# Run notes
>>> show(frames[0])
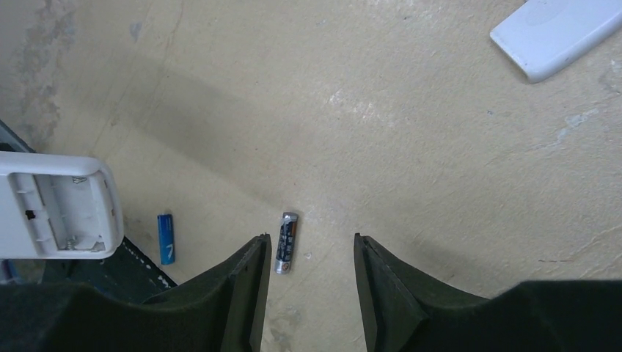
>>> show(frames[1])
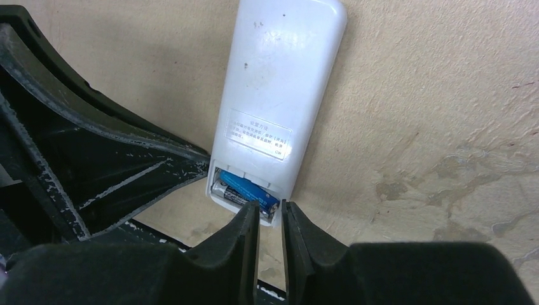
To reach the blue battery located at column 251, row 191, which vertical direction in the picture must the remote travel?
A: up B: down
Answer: B: down
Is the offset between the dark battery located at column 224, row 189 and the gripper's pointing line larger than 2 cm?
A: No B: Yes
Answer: B: Yes
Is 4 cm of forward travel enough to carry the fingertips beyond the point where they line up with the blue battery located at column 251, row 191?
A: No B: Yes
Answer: B: Yes
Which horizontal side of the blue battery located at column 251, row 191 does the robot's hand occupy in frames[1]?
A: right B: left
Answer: A: right
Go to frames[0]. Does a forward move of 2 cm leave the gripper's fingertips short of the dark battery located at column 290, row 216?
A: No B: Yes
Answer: B: Yes
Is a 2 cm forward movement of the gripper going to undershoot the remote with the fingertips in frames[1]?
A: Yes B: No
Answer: A: Yes
